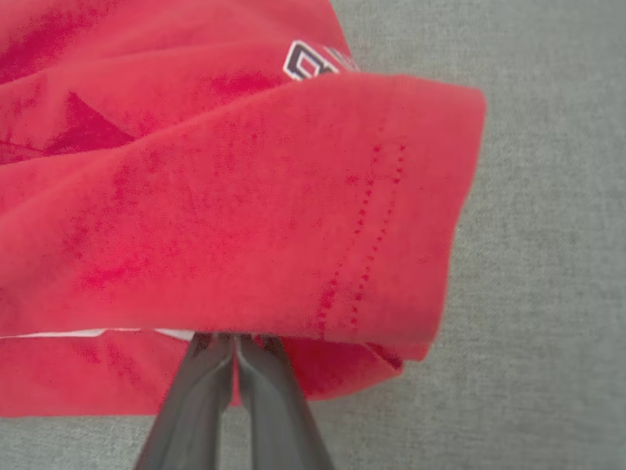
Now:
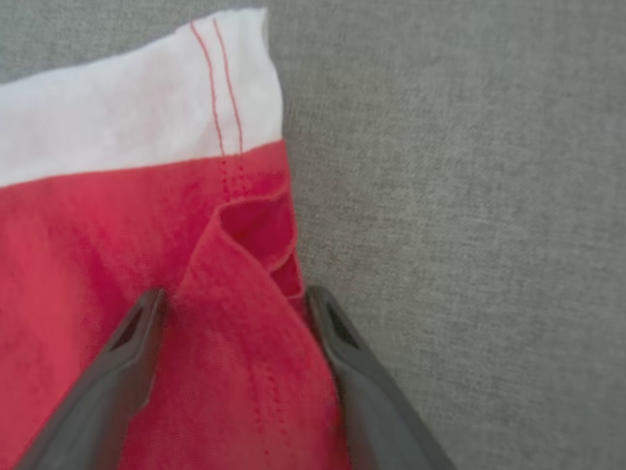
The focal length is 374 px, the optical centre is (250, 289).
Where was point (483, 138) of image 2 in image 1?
out of view
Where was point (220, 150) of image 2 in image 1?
out of view
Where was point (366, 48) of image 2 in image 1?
out of view
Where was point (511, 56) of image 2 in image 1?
out of view
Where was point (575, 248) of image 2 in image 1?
out of view
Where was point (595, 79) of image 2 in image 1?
out of view
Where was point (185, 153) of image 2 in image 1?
out of view
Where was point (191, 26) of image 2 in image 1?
out of view
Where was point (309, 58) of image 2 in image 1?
out of view
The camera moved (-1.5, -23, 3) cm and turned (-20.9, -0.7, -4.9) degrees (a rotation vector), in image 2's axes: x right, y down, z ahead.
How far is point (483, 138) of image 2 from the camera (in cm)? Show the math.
Match in image 1: out of view, so can't triangulate
Depth by eye: about 8.8 cm
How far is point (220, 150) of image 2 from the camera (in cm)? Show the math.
Match in image 1: out of view, so can't triangulate
Depth by eye: about 9.8 cm
